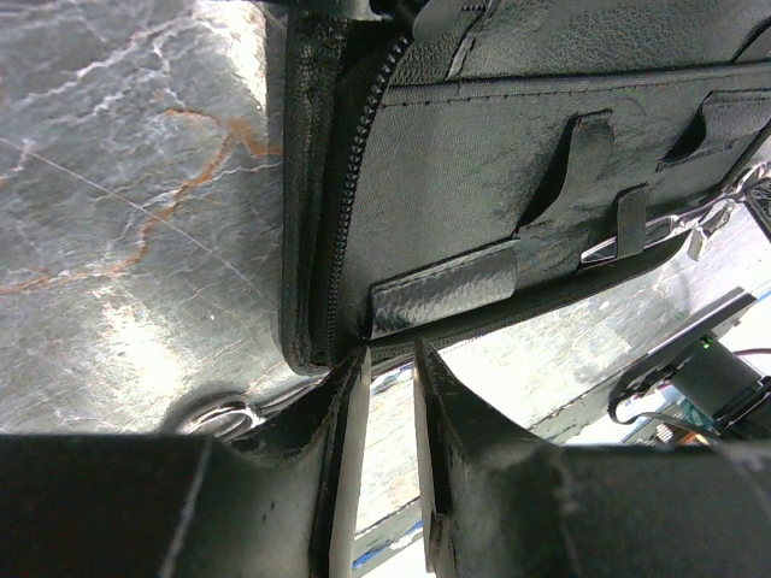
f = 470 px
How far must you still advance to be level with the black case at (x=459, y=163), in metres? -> 0.015 metres
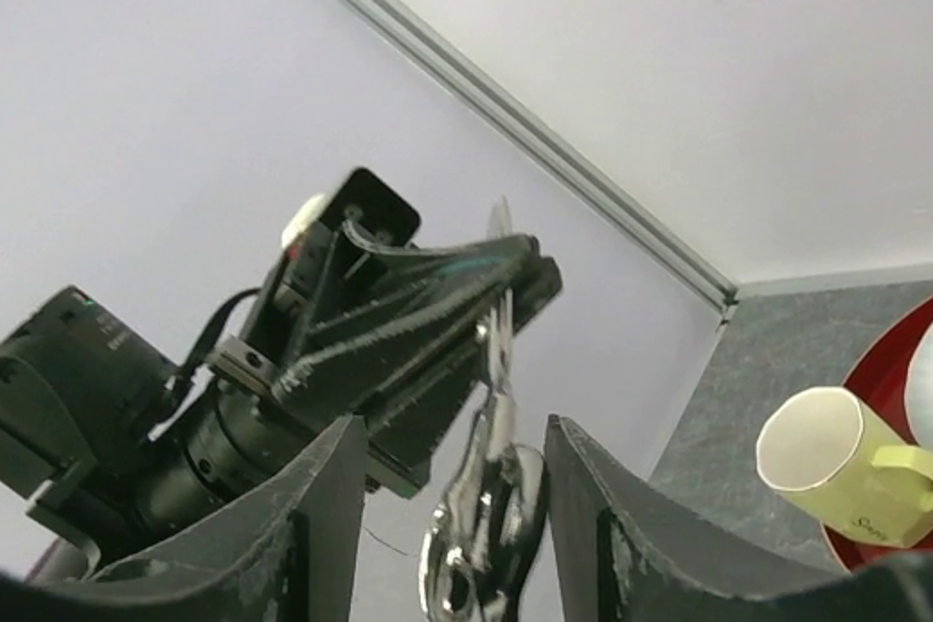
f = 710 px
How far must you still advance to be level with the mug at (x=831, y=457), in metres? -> 0.155 metres
